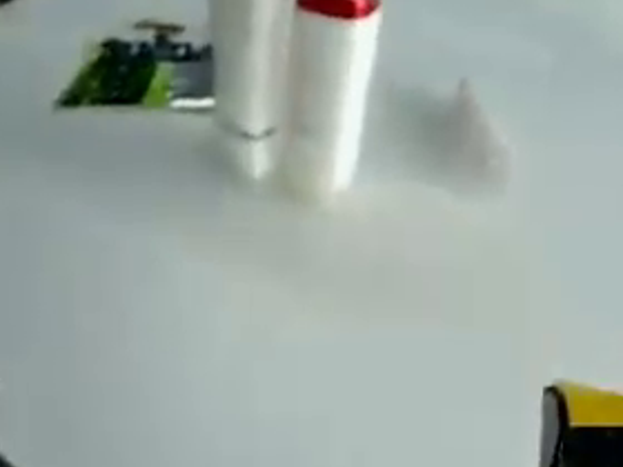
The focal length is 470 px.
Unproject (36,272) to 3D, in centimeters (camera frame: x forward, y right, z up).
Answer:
(23.0, -15.1, -2.6)

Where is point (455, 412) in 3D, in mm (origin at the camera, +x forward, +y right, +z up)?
(200, 67, -84)

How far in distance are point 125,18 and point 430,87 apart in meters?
0.354

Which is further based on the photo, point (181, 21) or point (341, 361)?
point (181, 21)

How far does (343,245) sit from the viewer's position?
0.266 metres

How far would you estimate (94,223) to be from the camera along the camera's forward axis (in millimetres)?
260

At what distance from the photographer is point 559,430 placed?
3.30 inches

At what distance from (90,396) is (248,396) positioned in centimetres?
7.2

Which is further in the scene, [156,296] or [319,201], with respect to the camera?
[319,201]

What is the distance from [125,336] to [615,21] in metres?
0.905

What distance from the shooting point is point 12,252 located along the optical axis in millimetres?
237

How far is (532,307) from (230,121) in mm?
208

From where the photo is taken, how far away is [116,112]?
1.115ft

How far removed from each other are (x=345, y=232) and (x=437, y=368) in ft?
0.315

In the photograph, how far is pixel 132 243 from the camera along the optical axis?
25.3cm

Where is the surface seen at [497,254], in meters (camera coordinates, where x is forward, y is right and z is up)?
(0.268, 0.111, -0.015)

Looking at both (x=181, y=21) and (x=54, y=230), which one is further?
(x=181, y=21)

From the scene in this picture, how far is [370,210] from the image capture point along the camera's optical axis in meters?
0.288

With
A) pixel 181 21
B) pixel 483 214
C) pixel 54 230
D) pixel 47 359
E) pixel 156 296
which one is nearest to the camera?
pixel 47 359

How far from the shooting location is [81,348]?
20.4 cm

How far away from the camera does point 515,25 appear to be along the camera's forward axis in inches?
21.85

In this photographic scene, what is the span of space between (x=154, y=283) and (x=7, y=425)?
0.107m

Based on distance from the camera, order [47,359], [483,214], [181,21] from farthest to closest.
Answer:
[181,21] > [483,214] > [47,359]
